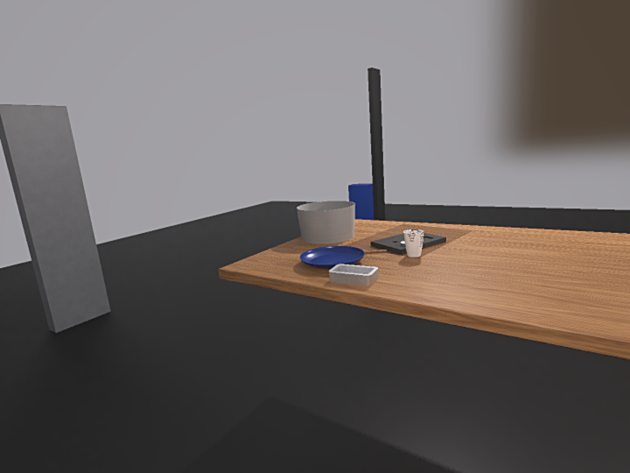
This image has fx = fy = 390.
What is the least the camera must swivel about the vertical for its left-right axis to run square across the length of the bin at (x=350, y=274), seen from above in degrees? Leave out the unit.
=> 61
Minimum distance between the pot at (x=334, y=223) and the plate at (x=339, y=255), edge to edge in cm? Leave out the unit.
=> 11.3
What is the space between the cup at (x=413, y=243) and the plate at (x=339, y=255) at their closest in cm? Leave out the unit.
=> 10.9
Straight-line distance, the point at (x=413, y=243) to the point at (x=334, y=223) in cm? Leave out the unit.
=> 28.3
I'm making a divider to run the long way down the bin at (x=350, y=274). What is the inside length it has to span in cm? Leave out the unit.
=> 8.6
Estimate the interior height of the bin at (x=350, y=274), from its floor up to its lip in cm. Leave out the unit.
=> 1.6
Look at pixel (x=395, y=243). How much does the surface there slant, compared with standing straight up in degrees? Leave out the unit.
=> 87
